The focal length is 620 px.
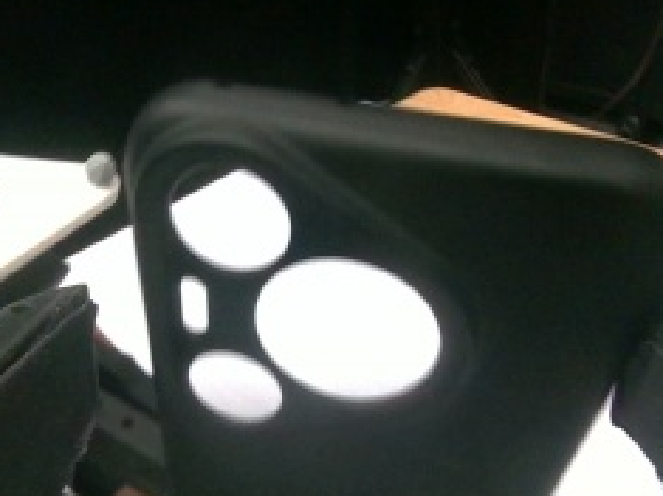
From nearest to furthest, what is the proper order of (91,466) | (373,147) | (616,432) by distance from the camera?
1. (373,147)
2. (91,466)
3. (616,432)

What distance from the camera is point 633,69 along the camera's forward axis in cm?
144.4

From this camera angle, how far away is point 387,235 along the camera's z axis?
0.077m

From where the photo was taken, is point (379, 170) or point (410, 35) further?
point (410, 35)

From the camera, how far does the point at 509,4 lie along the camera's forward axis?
57.93 inches

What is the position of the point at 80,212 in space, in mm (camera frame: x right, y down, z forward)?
(-53, -7, 125)

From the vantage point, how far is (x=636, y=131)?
161.1 centimetres

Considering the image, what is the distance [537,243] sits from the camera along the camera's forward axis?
0.075 metres

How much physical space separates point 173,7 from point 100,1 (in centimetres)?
15.6

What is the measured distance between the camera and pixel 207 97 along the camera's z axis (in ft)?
0.297

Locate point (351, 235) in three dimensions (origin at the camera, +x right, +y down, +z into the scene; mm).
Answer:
(2, -2, 79)

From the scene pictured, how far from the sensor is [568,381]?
0.274ft

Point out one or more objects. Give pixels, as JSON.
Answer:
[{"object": "black phone case", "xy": [373, 370]}]

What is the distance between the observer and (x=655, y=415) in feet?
0.273

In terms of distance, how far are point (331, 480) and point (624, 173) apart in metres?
0.081

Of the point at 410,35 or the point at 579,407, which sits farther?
the point at 410,35

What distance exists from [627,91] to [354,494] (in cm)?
155.4
